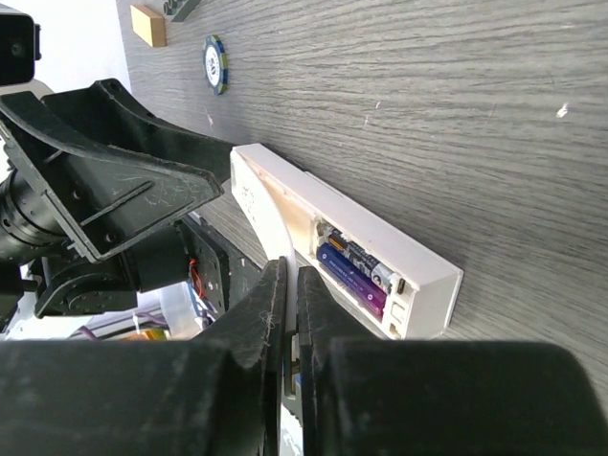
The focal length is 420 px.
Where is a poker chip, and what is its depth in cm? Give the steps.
Position in the image: (215, 60)
Edge pixels: (212, 35), (219, 94)
Span in pixels = sqrt((219 - 212)^2 + (94 - 35)^2) = 59 px
Physical span: about 3.9 cm
Depth = focal length * physical span / span in pixels = 420 * 3.9 / 59 = 27.8 cm
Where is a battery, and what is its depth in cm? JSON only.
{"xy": [339, 266], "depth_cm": 16.0}
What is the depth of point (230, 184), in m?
0.321
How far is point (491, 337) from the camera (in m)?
0.138
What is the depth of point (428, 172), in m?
0.146
